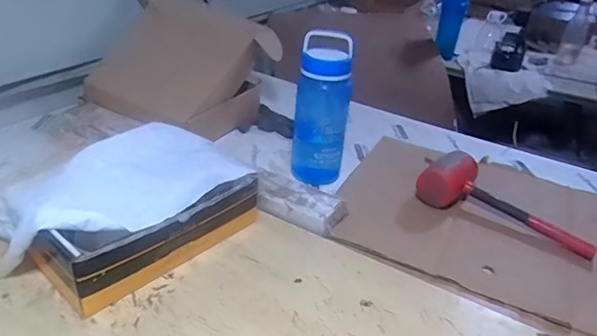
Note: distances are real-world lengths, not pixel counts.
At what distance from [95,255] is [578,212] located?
2.914 ft

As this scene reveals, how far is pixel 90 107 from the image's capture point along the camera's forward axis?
108.8 centimetres

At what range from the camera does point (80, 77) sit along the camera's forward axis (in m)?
1.120

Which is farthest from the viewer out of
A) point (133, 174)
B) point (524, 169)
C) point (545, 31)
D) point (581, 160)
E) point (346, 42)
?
point (545, 31)

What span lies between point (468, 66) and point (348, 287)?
1.340m

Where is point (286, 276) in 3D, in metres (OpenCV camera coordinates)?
(-0.017, 0.160, 0.682)

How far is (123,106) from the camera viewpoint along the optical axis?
1122 millimetres

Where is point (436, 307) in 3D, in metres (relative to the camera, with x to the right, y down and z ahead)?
(0.193, 0.194, 0.645)

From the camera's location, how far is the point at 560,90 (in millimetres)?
1640

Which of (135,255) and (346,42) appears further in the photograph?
(346,42)

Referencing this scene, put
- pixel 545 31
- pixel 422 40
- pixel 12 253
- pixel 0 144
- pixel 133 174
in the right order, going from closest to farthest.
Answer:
pixel 12 253 → pixel 133 174 → pixel 0 144 → pixel 422 40 → pixel 545 31

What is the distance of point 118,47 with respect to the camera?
112.4cm

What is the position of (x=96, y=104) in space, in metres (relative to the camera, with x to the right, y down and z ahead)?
(-0.484, -0.152, 1.108)

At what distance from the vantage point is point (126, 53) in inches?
44.06

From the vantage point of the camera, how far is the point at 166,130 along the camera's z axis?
801mm

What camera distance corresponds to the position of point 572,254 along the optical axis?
799mm

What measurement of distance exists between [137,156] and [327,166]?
378mm

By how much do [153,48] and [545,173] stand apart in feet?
3.174

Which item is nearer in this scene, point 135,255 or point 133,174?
point 135,255

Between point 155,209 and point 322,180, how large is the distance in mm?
375

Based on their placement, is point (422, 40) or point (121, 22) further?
point (422, 40)

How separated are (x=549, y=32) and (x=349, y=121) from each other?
1673 mm

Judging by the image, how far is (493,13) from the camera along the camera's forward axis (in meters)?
1.989
